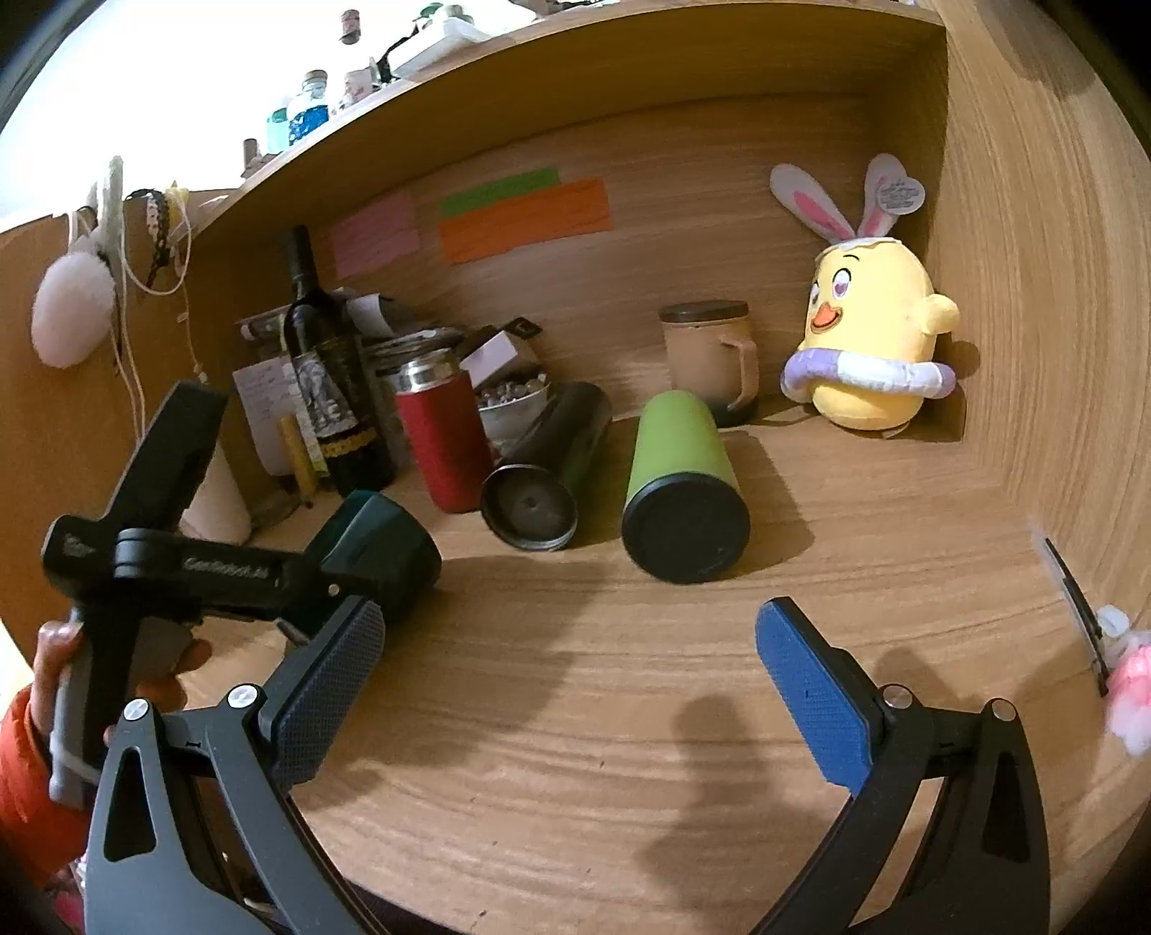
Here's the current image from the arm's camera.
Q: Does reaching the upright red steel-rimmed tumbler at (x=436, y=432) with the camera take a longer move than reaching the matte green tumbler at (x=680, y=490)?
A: yes
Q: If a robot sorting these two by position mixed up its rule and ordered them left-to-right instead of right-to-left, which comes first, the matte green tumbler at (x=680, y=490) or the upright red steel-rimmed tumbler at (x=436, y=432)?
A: the upright red steel-rimmed tumbler
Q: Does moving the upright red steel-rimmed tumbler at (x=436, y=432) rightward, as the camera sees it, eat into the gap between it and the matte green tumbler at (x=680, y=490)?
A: yes
